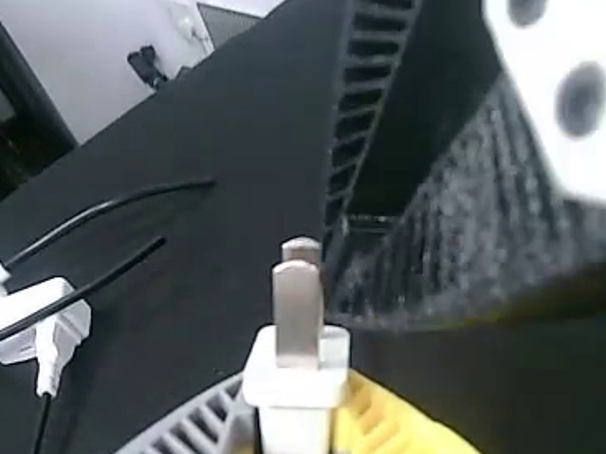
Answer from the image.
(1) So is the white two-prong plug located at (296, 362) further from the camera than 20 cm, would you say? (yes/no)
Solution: No.
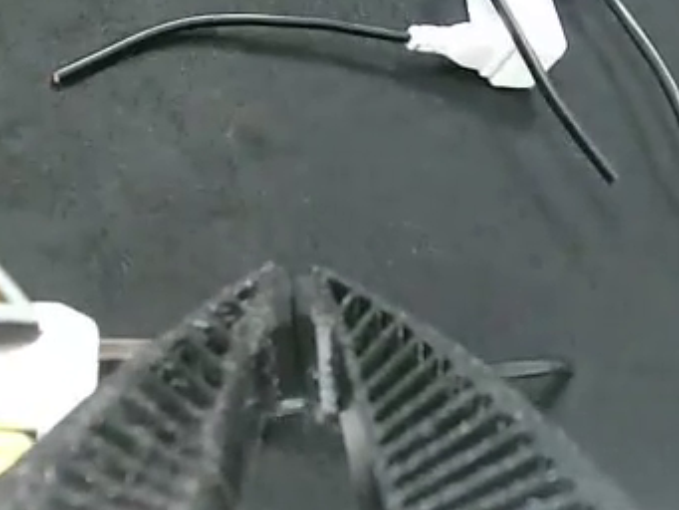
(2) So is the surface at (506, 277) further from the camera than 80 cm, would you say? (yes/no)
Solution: No.
